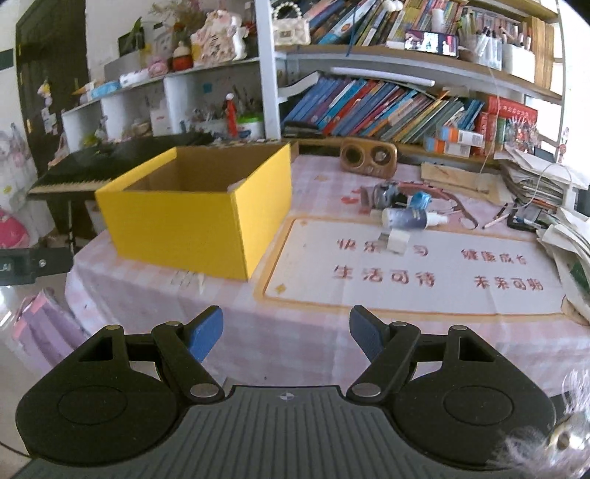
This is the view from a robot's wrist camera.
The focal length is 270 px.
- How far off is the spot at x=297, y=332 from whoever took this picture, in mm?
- 288 mm from the camera.
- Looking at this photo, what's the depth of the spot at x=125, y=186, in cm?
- Approximately 38.0 cm.
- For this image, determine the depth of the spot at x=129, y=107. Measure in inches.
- 41.7 in from the camera.
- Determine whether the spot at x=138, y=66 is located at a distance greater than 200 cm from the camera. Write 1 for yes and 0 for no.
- 0
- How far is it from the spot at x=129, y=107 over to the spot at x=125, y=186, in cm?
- Straight line: 101.4 cm.
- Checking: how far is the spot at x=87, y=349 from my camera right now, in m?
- Somewhere near 0.062 m.
